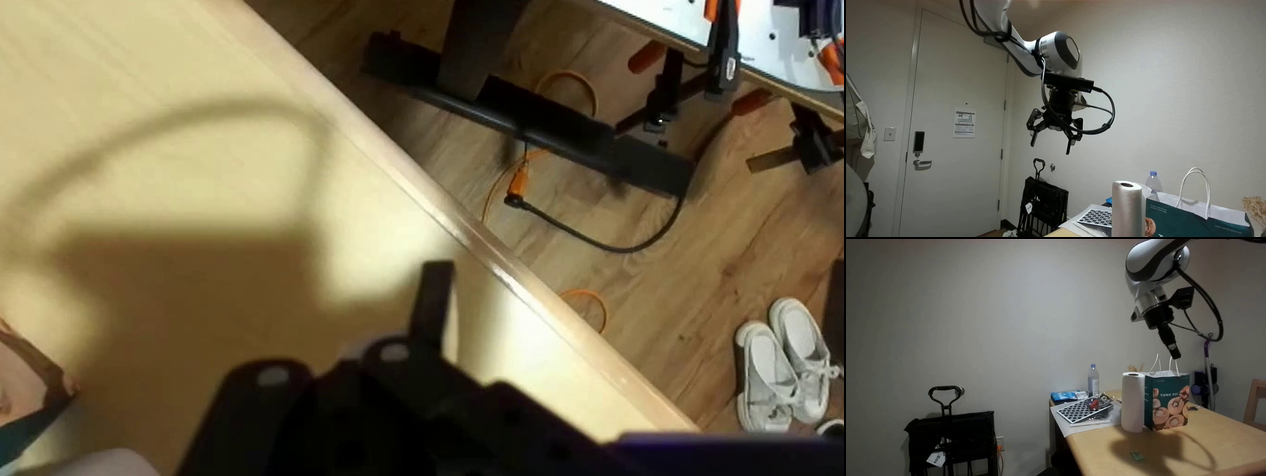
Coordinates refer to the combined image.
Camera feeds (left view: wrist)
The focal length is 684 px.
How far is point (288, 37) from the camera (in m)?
1.265
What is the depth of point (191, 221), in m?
0.528
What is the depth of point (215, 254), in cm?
52.9
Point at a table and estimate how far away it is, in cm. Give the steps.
Position in the image: (55, 22)
Endpoints: (20, 464), (353, 104)
Apparent size = sqrt((353 - 20)^2 + (464 - 104)^2) = 490 px
Real size: about 35.6 cm
Distance from the camera = focal length * real size / apparent size = 684 * 35.6 / 490 = 49.7 cm
